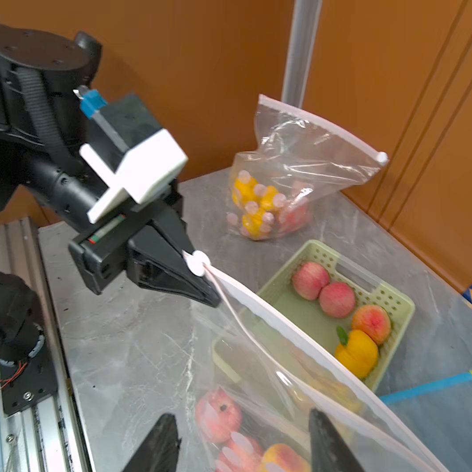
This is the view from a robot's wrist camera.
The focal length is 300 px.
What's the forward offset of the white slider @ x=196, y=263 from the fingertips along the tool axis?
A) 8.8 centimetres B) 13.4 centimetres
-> B) 13.4 centimetres
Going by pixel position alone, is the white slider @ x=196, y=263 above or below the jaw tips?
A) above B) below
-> A) above
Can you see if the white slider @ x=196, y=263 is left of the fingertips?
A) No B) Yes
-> B) Yes
